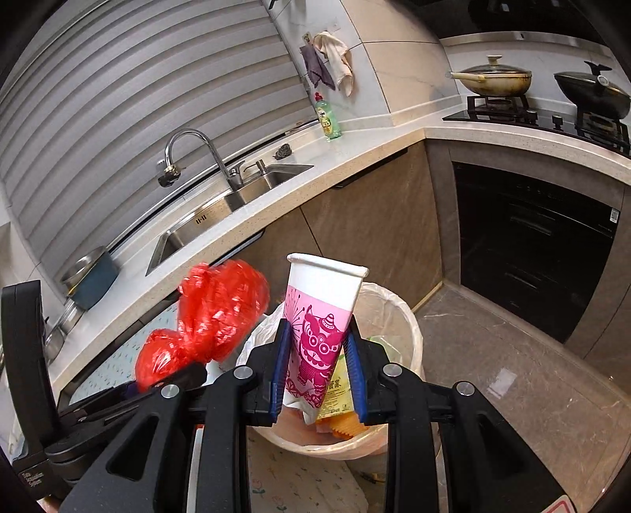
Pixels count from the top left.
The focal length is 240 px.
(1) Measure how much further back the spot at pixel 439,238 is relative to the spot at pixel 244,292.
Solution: Around 75.9 cm
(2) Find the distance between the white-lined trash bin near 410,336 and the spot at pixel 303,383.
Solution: Around 19.6 cm
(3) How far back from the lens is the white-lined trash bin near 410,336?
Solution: Around 26.6 cm
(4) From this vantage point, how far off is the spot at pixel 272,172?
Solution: Around 92.1 cm
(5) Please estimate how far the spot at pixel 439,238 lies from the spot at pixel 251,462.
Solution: Around 100.9 cm
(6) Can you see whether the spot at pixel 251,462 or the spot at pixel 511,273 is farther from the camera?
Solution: The spot at pixel 511,273
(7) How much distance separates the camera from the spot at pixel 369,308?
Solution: Around 36.8 cm
